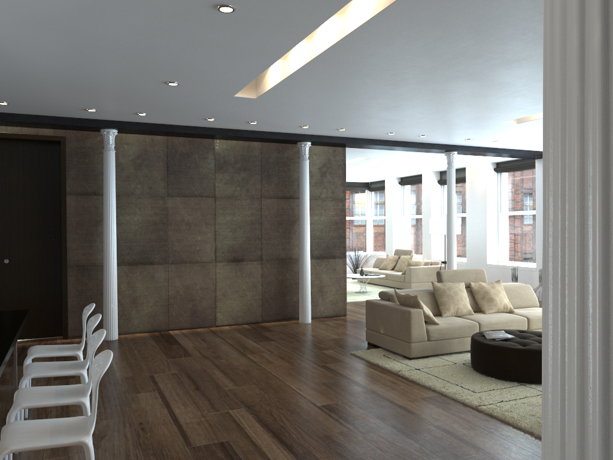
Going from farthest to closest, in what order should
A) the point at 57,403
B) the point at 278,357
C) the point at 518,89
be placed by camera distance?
1. the point at 278,357
2. the point at 518,89
3. the point at 57,403

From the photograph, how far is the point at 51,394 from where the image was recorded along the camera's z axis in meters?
3.51

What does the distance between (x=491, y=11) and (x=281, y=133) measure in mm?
4843

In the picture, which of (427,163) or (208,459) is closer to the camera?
(208,459)

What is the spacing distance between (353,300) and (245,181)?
384 cm

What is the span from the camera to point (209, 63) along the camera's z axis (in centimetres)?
474

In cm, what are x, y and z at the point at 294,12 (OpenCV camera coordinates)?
(-8, -148, 363)

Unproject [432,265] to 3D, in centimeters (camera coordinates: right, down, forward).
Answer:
(306, 87, 1290)

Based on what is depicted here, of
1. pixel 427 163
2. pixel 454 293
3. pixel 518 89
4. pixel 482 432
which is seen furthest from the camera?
pixel 427 163

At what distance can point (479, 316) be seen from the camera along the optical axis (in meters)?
6.70

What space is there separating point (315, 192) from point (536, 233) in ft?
16.5

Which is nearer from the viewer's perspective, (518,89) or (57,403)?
(57,403)

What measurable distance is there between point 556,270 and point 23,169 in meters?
8.04

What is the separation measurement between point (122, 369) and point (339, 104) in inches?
153

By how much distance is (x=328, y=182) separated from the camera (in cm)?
899

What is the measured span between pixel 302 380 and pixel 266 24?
11.0 ft

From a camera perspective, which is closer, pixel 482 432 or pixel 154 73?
pixel 482 432

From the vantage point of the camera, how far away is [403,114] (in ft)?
22.8

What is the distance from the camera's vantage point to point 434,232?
39.2ft

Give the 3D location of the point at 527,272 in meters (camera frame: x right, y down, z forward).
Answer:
(4.61, 0.88, 11.10)

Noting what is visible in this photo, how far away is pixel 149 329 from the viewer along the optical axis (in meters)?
7.80

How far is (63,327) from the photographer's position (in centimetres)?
733

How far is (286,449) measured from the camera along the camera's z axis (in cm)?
366
